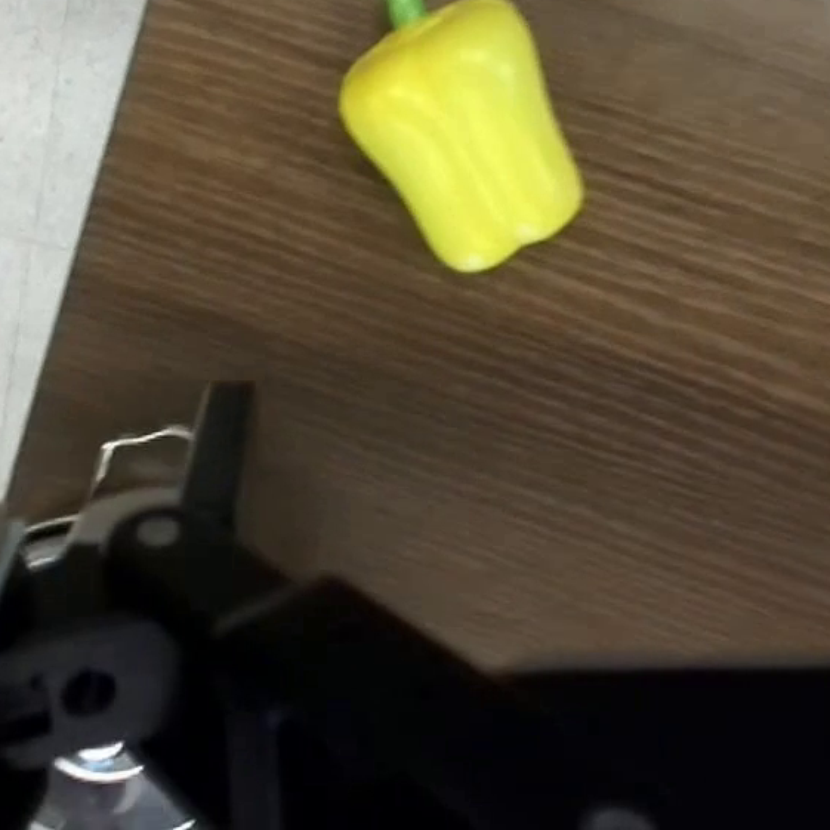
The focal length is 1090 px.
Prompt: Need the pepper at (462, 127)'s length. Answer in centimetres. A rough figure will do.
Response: Approximately 6 centimetres

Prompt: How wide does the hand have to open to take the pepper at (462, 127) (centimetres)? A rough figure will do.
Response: Approximately 4 centimetres

